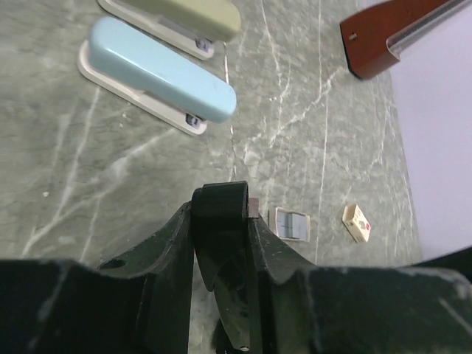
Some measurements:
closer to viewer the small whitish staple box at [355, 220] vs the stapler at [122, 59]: the stapler
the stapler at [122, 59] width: 4.7 centimetres
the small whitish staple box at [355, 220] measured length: 5.8 centimetres
